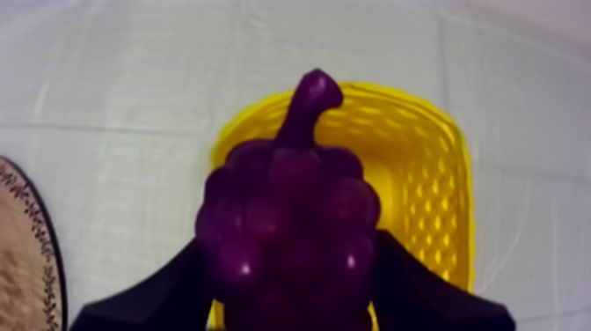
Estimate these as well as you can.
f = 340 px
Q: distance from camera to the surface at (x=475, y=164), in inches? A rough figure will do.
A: 13
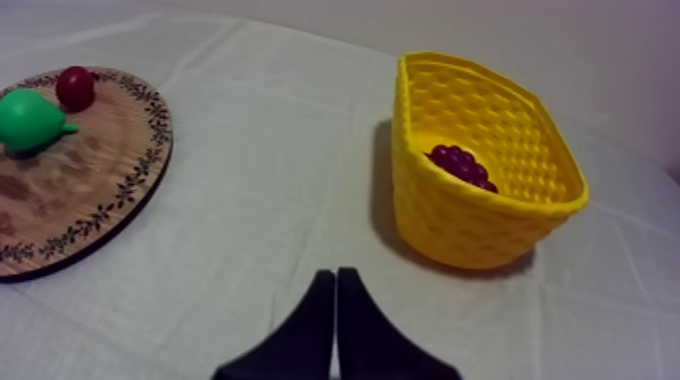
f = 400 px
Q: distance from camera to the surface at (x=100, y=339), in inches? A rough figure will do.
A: 8
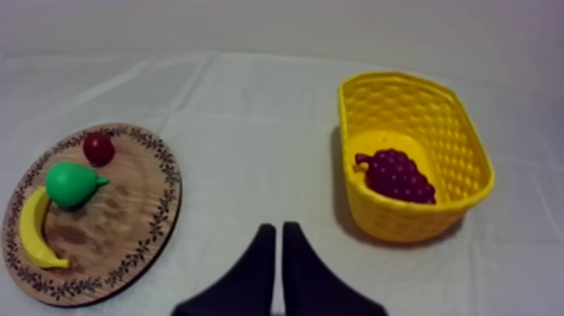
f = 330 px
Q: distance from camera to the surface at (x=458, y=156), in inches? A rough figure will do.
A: 15
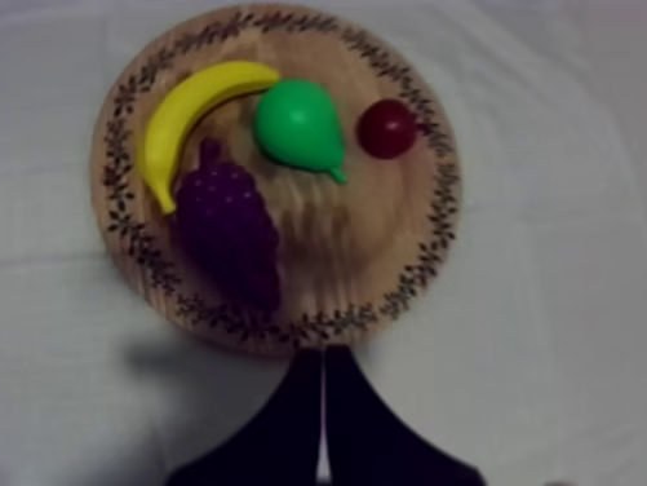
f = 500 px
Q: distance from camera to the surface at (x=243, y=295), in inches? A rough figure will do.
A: 14
